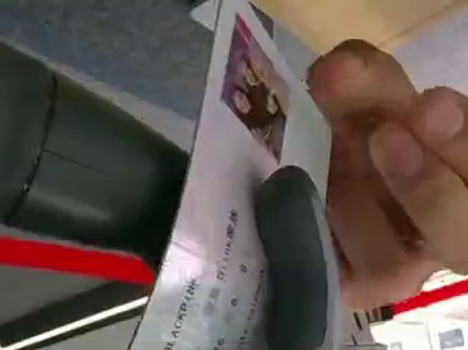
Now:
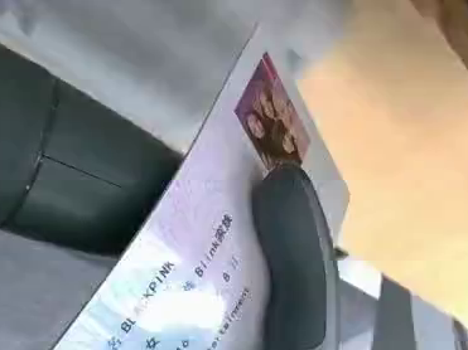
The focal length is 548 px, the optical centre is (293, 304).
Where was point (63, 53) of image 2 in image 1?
out of view
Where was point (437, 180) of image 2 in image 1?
out of view
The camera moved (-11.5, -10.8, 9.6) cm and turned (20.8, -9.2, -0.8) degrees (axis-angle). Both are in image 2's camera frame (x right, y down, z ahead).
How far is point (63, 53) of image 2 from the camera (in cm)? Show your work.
Same point in image 1: out of view, so can't triangulate
Estimated depth ≈ 17.1 cm
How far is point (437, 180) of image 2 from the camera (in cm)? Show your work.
Same point in image 1: out of view, so can't triangulate
Estimated depth ≈ 27.9 cm
